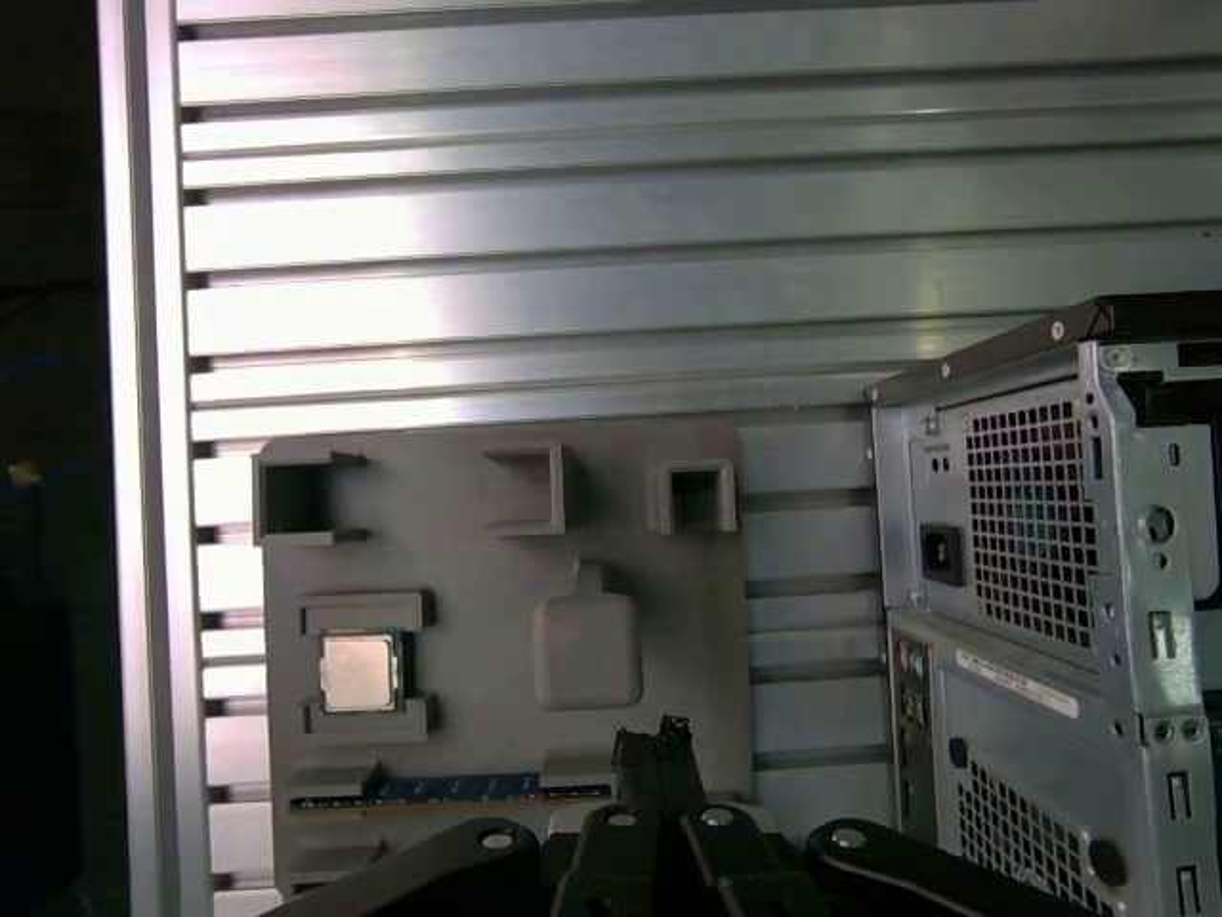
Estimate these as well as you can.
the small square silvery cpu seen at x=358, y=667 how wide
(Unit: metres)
Probably around 0.034 metres.

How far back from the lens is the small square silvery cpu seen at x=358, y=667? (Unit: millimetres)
Depth: 328 millimetres.

